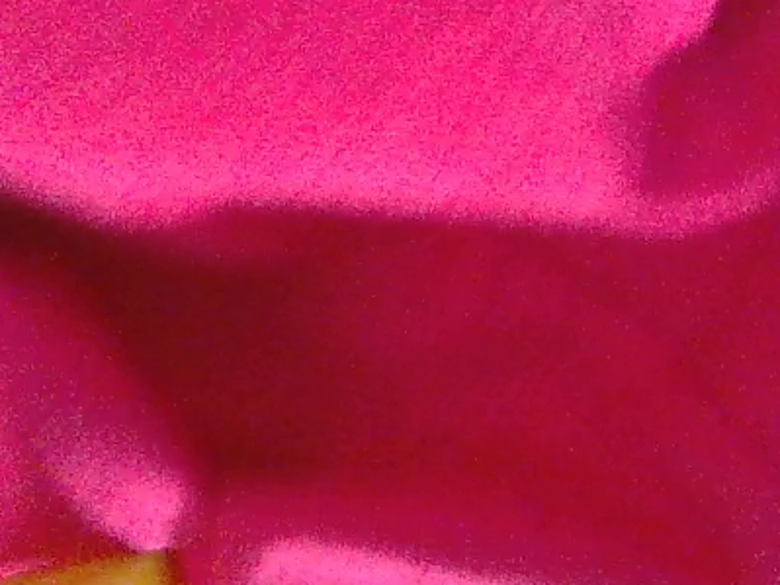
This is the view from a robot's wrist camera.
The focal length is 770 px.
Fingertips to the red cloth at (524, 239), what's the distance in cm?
4.3 cm.
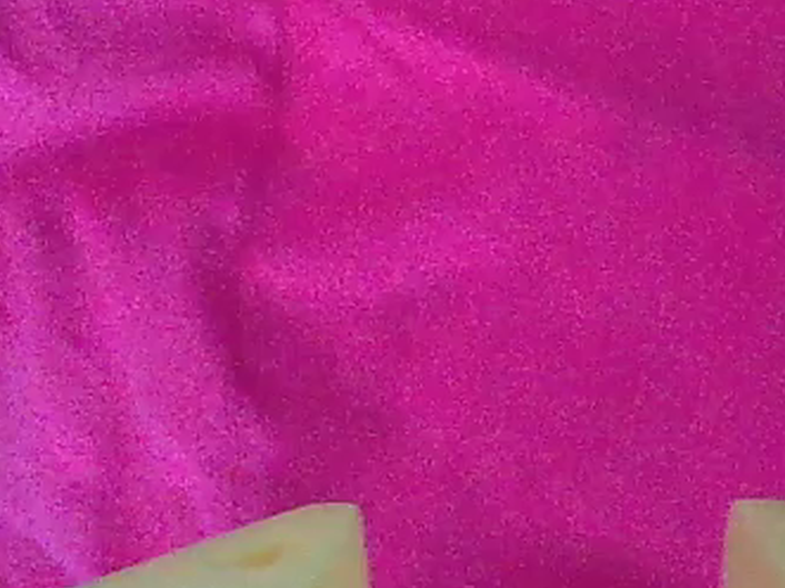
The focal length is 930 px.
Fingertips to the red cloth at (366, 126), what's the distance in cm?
10.5 cm.
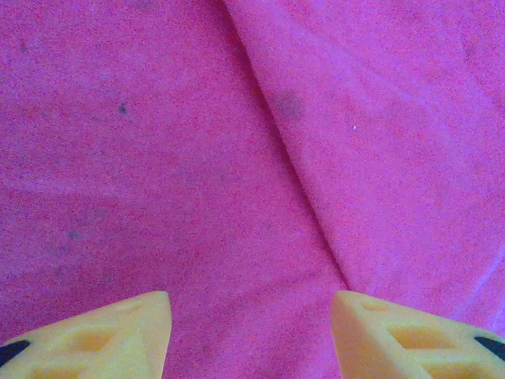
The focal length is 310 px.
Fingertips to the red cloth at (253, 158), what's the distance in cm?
5.6 cm.
